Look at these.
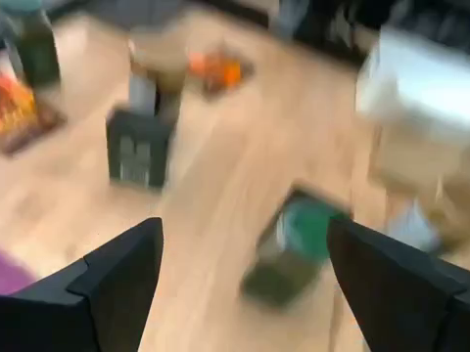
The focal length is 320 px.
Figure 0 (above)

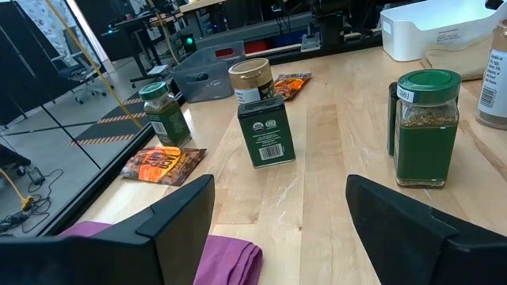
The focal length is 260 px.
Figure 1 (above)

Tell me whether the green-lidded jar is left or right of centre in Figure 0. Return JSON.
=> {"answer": "left"}
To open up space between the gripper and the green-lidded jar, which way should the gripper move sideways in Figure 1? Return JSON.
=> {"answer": "right"}
